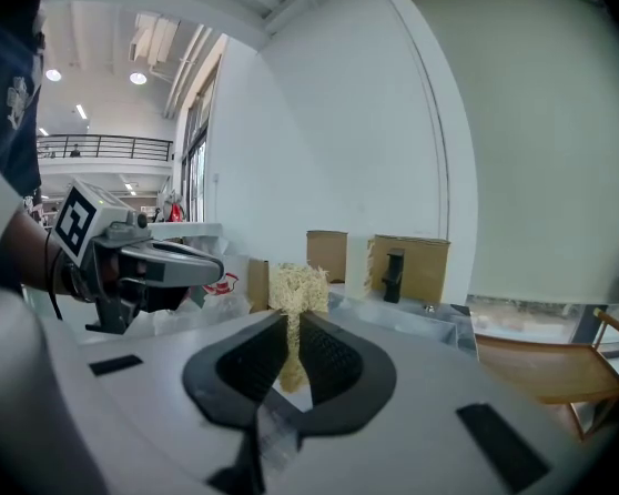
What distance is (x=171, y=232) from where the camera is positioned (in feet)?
2.92

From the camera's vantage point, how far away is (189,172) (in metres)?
3.37

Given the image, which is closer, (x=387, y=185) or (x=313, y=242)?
(x=387, y=185)

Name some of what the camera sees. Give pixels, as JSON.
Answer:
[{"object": "scrubber", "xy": [298, 285]}]

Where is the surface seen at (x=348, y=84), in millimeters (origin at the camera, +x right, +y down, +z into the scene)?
(209, -778, 591)

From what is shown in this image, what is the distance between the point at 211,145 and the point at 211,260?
2289 mm

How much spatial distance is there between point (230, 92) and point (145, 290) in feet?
7.43

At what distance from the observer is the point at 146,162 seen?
3.41 meters

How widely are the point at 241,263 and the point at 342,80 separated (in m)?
1.32

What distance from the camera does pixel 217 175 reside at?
1571 mm

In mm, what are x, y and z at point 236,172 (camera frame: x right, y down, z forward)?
(-637, -653, 1299)

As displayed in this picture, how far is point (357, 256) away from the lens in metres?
0.54

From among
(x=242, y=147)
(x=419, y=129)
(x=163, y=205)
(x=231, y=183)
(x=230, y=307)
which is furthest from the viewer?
(x=163, y=205)

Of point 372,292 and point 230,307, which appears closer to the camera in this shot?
point 372,292

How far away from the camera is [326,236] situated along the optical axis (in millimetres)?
784

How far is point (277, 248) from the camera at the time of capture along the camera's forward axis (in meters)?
1.05

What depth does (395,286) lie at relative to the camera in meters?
0.51

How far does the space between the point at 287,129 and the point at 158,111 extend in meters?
6.24
